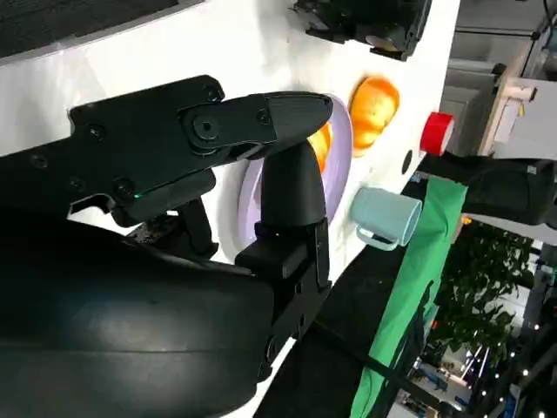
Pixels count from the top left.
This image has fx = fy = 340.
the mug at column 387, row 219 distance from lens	20.7in
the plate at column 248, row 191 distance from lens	11.2in
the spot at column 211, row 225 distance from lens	11.4in
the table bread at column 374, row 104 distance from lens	16.3in
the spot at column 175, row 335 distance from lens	2.4in
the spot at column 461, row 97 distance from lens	76.7in
